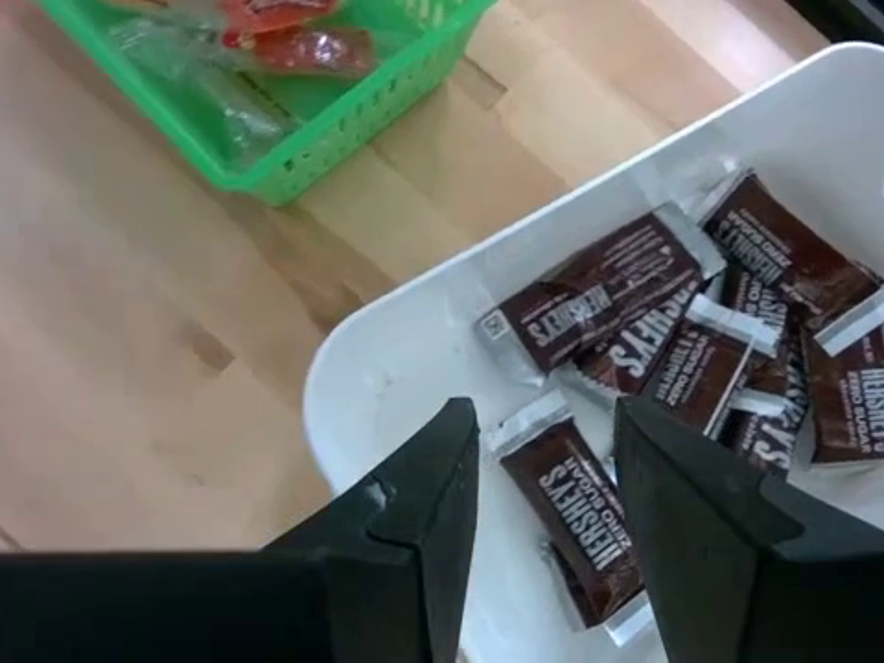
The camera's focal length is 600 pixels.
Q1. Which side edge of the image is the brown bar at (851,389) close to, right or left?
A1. right

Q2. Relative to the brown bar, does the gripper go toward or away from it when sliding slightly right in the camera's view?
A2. toward

